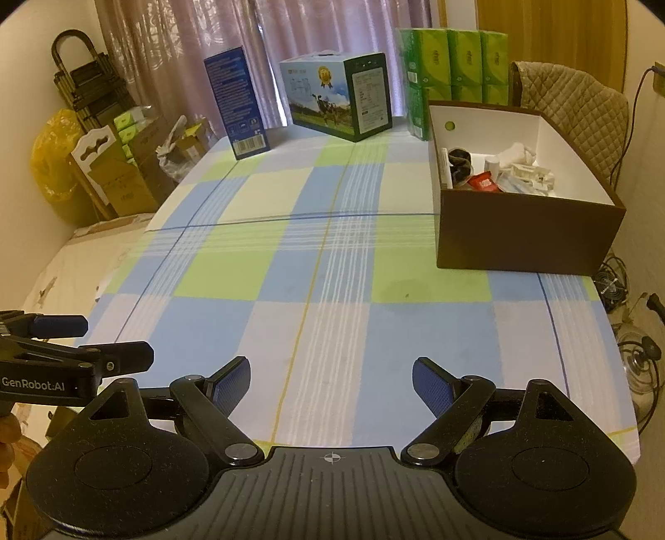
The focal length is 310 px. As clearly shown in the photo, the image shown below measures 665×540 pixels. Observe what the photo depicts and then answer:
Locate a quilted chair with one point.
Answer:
[578, 111]

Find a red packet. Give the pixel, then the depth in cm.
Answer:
(484, 182), 45.0 cm

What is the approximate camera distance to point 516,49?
20.18 inches

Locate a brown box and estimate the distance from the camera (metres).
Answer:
(523, 232), 0.307 metres

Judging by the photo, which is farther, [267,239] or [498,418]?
[267,239]

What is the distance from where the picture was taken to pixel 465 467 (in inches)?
1.97

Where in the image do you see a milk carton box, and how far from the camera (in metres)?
(338, 97), 0.604 metres

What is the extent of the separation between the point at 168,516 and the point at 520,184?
0.59 meters

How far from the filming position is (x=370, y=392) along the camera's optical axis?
0.961ft

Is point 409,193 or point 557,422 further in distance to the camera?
point 409,193

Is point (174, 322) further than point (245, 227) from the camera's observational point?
No

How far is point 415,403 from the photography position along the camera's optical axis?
277mm

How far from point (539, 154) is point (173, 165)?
52.73 inches

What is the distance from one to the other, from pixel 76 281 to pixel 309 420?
4.382 feet

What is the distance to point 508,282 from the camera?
1.145 ft

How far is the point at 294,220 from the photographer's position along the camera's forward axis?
504mm

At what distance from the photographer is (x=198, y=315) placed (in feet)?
1.30

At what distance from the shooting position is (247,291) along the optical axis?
1.353 feet

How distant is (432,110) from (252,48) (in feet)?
4.27

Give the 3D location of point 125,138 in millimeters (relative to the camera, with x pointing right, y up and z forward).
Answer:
(-1078, 779, 1217)

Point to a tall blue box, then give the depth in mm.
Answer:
(237, 108), 613 mm

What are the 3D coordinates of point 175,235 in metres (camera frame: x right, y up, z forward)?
(-0.306, 0.102, 0.547)

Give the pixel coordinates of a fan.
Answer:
(615, 286)
